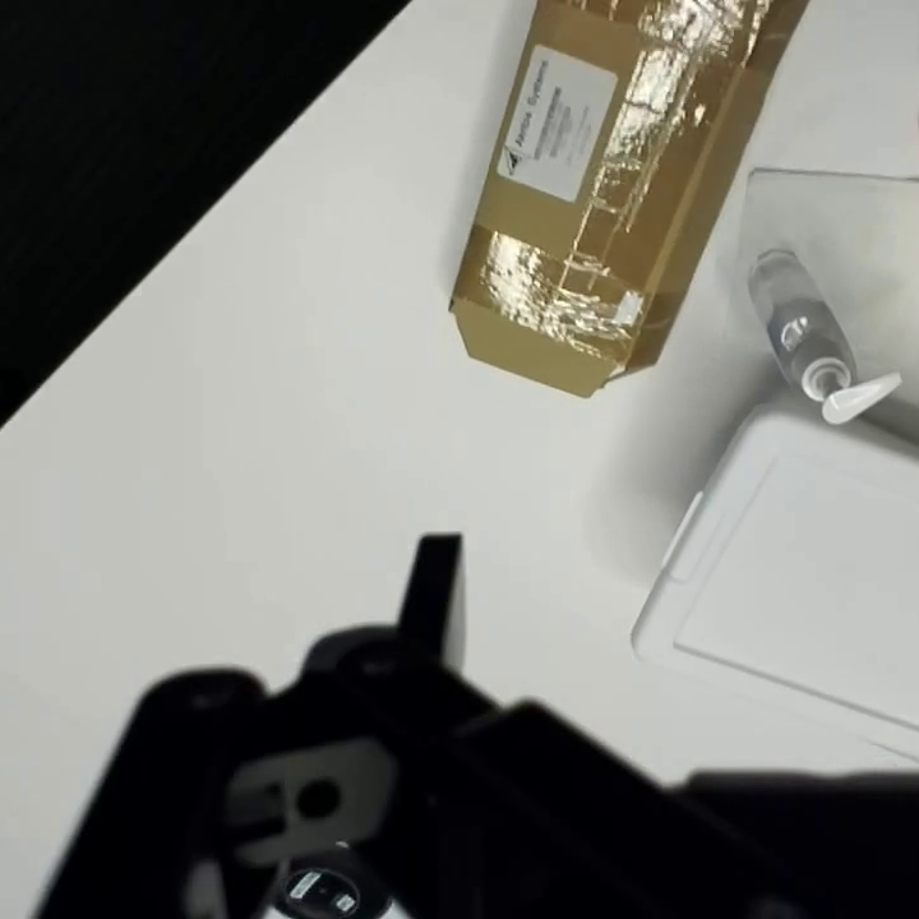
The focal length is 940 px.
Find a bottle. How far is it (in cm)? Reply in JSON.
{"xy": [811, 346], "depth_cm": 52.5}
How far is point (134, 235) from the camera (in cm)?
144.3
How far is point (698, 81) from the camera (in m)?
0.52
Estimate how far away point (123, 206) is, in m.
1.42
